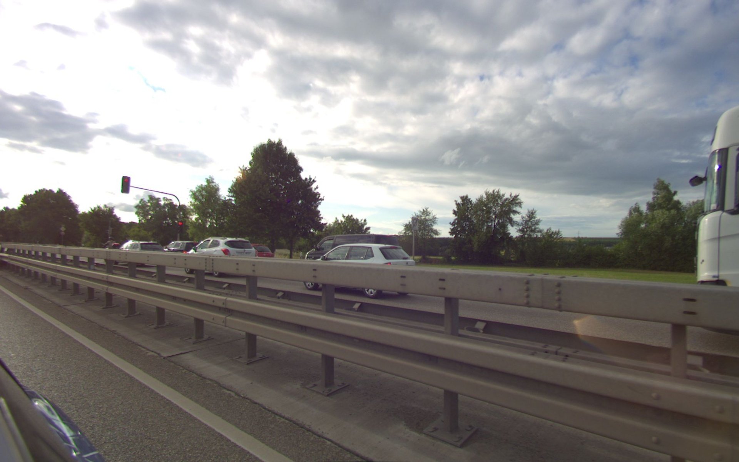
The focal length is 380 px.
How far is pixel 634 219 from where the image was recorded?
6324 cm

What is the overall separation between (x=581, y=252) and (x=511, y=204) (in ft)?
47.5

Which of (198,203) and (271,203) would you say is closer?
(271,203)

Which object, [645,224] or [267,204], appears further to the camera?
[645,224]

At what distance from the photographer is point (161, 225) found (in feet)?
256

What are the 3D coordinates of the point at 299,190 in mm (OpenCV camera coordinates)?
(-6735, -3956, 40111)

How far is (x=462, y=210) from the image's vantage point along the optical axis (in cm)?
7768

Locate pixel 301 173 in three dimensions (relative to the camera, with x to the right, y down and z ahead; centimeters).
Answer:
(-677, -597, 4181)

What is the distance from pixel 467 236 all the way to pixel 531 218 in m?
12.2

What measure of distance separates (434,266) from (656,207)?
78030mm

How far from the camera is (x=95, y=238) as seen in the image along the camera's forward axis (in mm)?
60842

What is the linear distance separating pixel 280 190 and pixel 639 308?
35.2m

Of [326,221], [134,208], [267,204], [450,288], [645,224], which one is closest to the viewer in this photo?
[450,288]

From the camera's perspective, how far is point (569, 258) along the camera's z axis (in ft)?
229

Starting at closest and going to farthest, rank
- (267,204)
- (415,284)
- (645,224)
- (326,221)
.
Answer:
(415,284) < (267,204) < (326,221) < (645,224)

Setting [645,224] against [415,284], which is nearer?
[415,284]

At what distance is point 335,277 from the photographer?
1112cm

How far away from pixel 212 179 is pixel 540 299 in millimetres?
38352

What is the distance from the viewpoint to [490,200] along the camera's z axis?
75628mm

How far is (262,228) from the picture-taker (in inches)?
1407

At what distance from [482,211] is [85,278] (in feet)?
236

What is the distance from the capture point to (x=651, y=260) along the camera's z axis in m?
61.3

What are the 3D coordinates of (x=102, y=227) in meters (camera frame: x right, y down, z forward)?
(-40.83, -0.38, 60.01)
